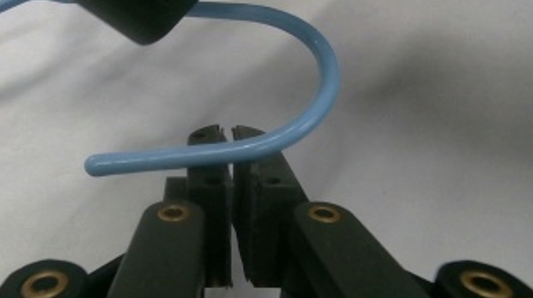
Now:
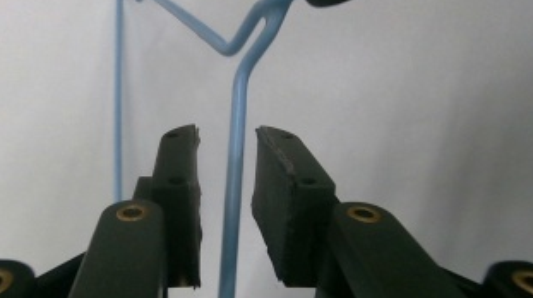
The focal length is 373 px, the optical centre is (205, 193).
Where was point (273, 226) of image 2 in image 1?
on the gripper
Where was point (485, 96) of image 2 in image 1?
[508, 72]
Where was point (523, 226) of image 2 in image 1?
out of view
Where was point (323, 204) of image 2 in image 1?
on the gripper
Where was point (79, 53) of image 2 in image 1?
out of view
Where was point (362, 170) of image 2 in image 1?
[341, 105]
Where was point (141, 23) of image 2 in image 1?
out of view
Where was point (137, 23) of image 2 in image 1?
out of view
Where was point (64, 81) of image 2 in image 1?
out of view
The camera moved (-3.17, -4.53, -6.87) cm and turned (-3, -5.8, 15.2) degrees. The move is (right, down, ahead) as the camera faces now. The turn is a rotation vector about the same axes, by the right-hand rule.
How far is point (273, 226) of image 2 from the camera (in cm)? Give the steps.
In image 1: it moves with the camera, so can't triangulate
Estimated depth ≈ 9.9 cm
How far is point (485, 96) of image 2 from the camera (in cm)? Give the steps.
In image 1: (508, 72)
Lens distortion: small
Without the rotation = (508, 72) rotated by (3, 5.8, -15.2) degrees = (533, -52)
Shift in y = -52 - 96 = -148 px
Pixels from centre = -52 - 193 = -245 px
Depth = (focal length * move down - pixels from centre * move ahead) / shift = (373 * (-4.53) - (-245) * (-6.87)) / (-148) = (-1689.69 - 1683.15) / (-148) = -3372.84 / (-148) = 22.8 cm
